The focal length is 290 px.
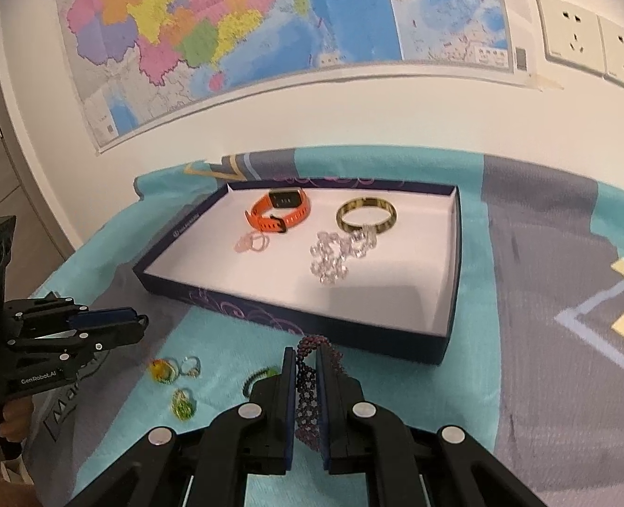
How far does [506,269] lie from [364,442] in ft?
0.684

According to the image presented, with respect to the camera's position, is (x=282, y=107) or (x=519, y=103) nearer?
(x=519, y=103)

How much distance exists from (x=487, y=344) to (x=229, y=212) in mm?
334

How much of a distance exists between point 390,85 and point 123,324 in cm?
37.2

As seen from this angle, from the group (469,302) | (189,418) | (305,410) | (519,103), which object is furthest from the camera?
(519,103)

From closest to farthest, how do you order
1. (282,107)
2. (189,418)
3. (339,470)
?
1. (339,470)
2. (189,418)
3. (282,107)

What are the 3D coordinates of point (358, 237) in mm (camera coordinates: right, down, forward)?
(43, -16, 266)

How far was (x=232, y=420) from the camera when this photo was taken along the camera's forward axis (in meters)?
0.069

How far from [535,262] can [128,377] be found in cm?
37.1

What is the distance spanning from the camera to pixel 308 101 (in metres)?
0.359

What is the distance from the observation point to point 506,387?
0.430 ft

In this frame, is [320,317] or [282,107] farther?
[282,107]

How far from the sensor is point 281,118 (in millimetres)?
390

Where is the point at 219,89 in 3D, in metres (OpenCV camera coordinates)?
(-0.144, -0.266, 0.392)

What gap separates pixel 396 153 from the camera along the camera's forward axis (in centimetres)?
34.2

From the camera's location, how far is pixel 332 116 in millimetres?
360

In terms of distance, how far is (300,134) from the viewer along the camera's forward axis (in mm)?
394

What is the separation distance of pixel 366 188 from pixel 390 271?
118 millimetres

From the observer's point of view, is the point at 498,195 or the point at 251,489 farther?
the point at 498,195

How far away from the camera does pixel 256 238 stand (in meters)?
0.307

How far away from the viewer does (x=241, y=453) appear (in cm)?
5.9

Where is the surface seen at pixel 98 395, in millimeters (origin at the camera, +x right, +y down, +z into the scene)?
(-189, 120, 179)

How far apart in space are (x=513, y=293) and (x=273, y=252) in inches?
8.70
